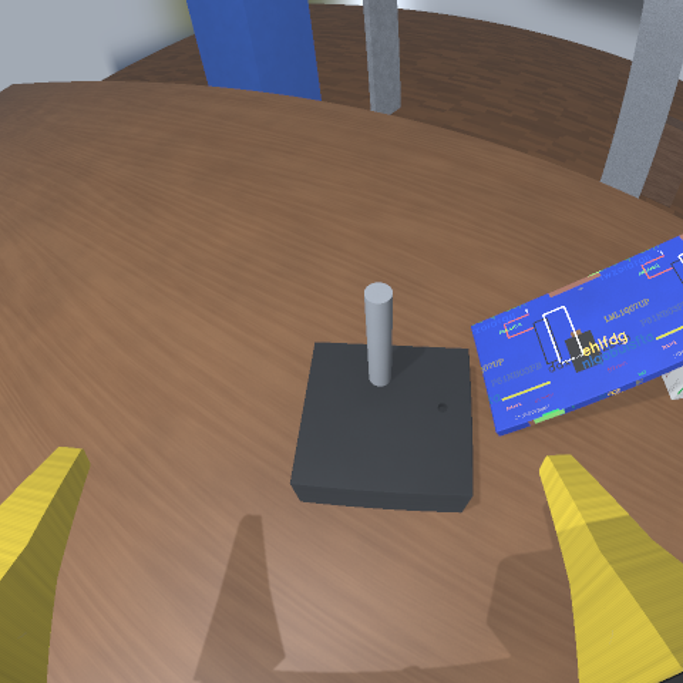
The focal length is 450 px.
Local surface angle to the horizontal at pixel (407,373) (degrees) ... 0°
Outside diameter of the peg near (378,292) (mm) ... 10 millimetres
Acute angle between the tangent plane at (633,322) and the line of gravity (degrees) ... 60°
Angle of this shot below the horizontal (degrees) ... 54°
